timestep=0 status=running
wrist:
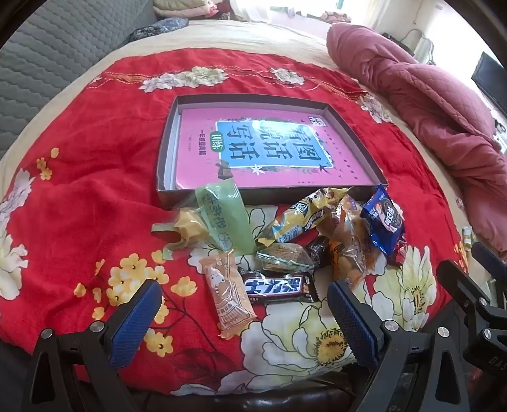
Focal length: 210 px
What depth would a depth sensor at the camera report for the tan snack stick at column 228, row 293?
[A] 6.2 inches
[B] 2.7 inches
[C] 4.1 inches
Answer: A
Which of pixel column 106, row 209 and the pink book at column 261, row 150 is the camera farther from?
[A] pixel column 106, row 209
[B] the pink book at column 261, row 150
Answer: B
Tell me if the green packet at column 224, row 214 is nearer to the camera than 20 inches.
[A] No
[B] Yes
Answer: B
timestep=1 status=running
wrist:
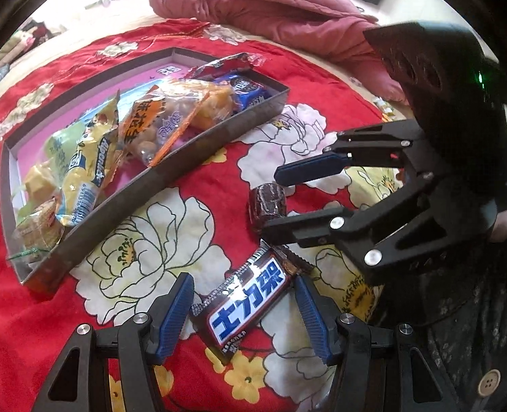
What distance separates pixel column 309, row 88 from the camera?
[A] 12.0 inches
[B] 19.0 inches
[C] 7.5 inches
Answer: A
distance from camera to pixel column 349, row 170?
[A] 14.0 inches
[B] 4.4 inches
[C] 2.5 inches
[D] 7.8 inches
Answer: D
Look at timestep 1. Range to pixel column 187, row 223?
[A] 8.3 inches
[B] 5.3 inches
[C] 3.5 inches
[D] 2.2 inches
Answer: B
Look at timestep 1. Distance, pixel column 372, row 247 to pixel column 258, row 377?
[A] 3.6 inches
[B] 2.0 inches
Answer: A
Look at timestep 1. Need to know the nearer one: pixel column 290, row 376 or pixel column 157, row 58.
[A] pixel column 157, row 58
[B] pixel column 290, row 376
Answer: B
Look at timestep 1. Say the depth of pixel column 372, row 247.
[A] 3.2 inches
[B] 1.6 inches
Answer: A
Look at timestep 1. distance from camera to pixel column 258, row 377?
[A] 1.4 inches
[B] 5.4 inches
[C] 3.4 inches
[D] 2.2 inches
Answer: C
